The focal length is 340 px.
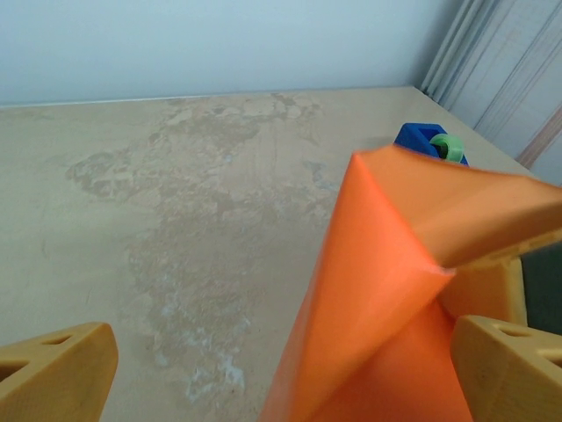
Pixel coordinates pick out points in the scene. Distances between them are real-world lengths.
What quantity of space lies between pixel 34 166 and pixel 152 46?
10.25 inches

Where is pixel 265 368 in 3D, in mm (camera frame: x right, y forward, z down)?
(-9, 257, 121)

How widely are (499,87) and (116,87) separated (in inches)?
27.32

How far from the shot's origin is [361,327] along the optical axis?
0.084 meters

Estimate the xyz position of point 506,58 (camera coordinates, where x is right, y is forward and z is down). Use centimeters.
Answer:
(43.0, 63.6, -28.2)

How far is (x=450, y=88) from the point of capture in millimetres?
743

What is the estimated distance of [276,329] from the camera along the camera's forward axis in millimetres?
281

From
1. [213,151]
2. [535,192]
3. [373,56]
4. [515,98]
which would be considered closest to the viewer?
[535,192]

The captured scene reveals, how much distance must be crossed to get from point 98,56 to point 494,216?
54.3 cm

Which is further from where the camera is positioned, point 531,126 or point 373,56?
point 373,56

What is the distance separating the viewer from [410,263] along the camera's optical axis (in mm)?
81

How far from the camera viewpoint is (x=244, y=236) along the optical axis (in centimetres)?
34.5

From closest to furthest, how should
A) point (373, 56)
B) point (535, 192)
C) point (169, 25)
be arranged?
1. point (535, 192)
2. point (169, 25)
3. point (373, 56)

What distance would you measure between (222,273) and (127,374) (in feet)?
0.353

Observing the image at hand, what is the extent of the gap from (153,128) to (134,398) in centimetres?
32.3

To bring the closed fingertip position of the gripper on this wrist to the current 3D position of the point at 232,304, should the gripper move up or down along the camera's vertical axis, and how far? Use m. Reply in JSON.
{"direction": "down", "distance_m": 0.047}

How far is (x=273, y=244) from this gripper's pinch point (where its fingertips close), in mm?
250

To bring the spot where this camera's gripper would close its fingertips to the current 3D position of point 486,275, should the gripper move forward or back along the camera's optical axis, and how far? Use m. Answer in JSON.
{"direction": "forward", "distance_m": 0.019}

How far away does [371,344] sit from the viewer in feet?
0.285

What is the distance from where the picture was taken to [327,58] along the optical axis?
0.669m

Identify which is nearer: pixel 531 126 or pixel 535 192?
pixel 535 192

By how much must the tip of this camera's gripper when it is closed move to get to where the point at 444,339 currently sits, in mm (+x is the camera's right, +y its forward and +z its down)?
(63, 35, 15)

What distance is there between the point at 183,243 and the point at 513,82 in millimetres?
670

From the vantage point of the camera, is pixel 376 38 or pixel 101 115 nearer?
pixel 101 115

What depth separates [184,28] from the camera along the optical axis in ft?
1.682

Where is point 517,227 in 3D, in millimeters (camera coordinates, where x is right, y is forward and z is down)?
(88, 125, 7)

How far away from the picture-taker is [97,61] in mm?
492
